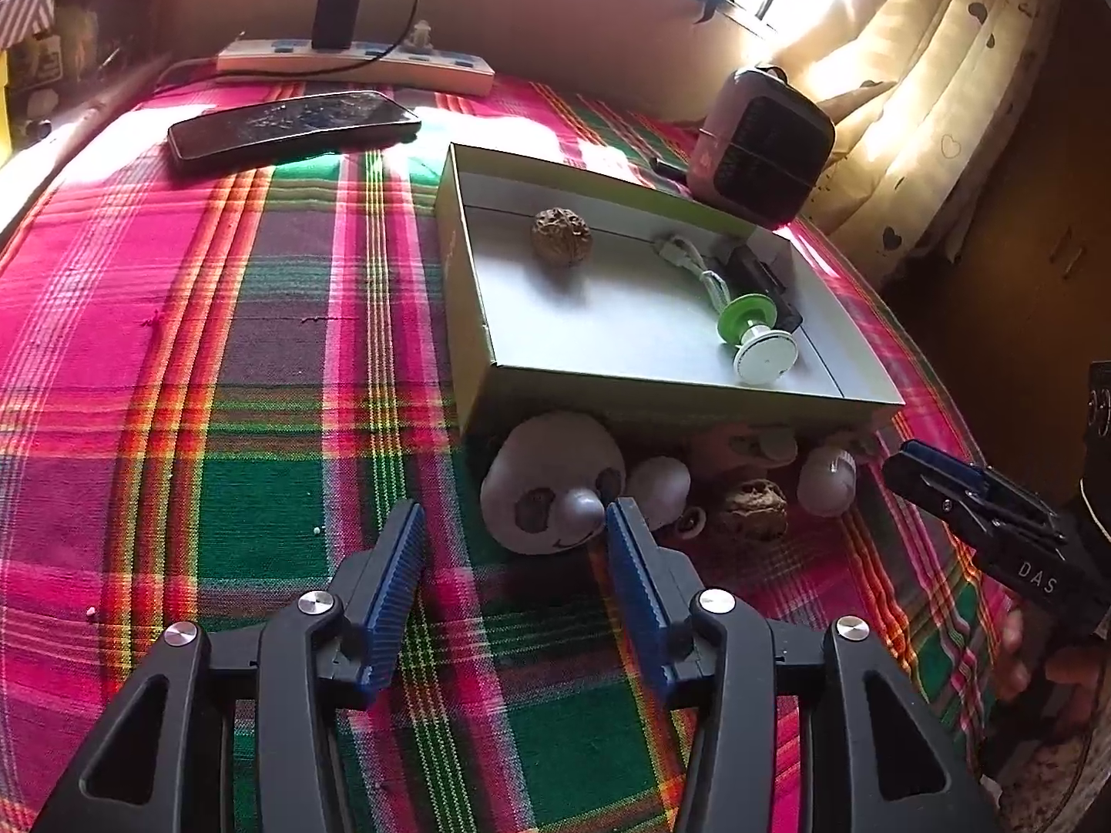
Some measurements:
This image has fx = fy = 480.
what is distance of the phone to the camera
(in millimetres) about 214 mm
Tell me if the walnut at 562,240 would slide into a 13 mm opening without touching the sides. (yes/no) no
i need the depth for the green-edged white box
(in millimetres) about 201 mm
